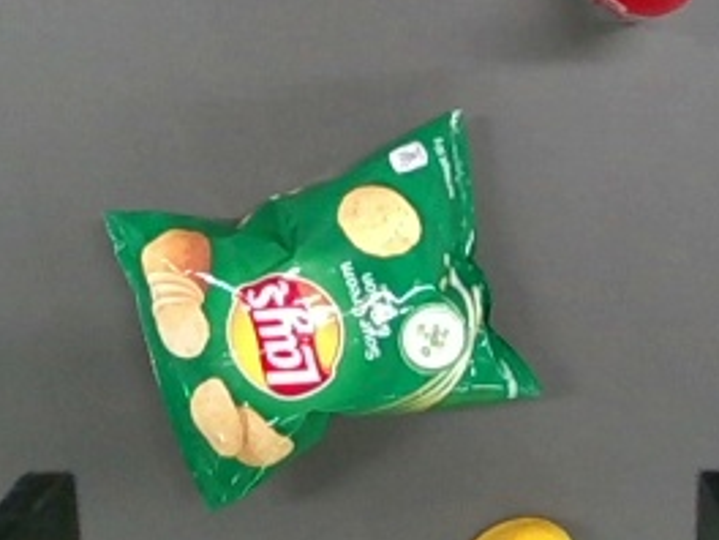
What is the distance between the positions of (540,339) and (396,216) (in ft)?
0.41

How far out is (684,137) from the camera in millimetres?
588

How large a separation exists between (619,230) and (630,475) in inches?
5.64

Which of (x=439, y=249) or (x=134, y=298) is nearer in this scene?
(x=439, y=249)

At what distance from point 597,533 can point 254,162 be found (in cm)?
29.0

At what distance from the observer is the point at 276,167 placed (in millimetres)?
608

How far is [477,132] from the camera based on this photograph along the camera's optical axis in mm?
594

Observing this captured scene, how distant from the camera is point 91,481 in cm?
66.5

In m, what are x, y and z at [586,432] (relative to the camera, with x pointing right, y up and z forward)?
(0.130, -0.092, 0.628)

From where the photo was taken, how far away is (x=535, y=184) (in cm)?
59.9

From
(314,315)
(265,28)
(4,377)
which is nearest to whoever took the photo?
(314,315)

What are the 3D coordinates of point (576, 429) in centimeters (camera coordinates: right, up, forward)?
(12.4, -9.1, 62.8)

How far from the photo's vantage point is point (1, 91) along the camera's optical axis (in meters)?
0.61

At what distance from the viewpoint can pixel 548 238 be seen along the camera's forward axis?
0.60 metres

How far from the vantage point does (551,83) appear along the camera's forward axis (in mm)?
587

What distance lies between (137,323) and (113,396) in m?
0.05

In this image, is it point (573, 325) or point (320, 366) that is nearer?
point (320, 366)

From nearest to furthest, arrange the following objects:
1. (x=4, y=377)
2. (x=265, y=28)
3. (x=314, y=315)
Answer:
1. (x=314, y=315)
2. (x=265, y=28)
3. (x=4, y=377)

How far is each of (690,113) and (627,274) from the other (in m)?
0.10

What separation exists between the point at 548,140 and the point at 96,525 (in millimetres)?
345

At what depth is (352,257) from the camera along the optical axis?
1.777ft

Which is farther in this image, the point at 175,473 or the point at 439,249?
the point at 175,473

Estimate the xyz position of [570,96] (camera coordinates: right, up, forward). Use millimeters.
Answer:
(117, 95, 588)
